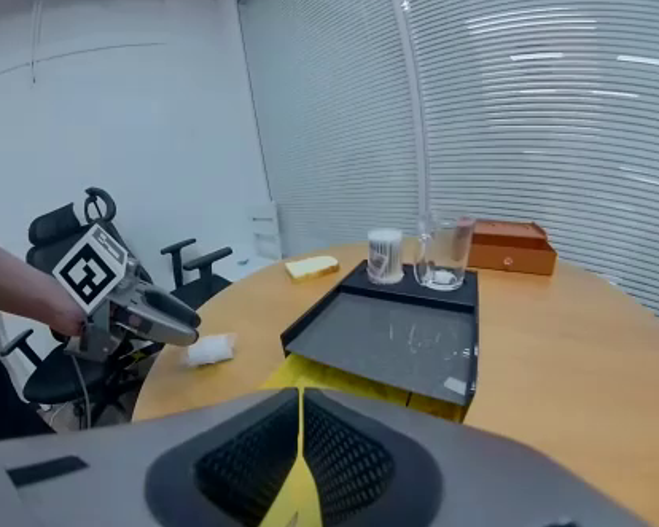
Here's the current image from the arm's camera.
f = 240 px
Question: Give the pixel coordinates of a black tray-like lid. Return JSON.
Answer: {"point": [400, 335]}

